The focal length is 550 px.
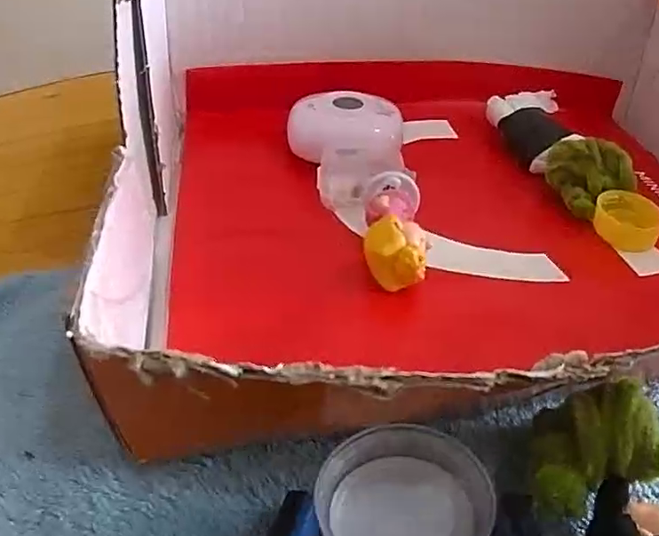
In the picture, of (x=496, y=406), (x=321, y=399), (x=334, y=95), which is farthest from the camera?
(x=334, y=95)

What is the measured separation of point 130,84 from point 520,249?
0.500ft

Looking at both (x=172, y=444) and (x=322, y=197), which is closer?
(x=172, y=444)

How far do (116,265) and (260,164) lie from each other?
4.64 inches

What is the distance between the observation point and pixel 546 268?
0.608 feet

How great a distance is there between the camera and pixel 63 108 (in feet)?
1.08

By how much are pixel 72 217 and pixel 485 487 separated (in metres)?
0.20

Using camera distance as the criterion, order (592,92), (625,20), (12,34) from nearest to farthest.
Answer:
(625,20) < (592,92) < (12,34)

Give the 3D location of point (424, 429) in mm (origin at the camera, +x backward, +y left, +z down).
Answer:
(-124, -23, 38)

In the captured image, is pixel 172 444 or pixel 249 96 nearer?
pixel 172 444

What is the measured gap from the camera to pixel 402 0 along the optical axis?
0.859ft

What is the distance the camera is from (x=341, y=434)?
0.13 metres

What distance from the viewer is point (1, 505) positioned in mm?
117

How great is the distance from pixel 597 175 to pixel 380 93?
12.5cm

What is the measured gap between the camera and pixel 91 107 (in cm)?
32.5

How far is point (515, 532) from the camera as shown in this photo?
90mm

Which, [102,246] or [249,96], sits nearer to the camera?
[102,246]

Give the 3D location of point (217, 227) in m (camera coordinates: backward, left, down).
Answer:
(-0.202, 0.042, -0.016)

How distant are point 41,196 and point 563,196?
0.798 feet

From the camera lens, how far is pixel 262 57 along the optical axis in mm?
266

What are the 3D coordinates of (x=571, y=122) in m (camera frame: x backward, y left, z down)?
(-0.294, -0.139, -0.092)

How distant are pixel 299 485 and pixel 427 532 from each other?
3.3cm

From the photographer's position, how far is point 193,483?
0.13 metres
